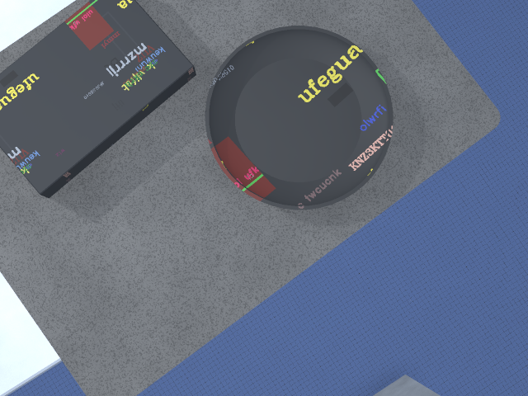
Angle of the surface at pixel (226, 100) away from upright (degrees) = 67
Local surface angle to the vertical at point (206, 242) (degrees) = 90
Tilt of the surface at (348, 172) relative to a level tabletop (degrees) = 23
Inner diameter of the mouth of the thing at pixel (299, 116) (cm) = 15.4
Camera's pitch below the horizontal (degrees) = 83
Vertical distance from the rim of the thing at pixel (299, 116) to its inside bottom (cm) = 1.2
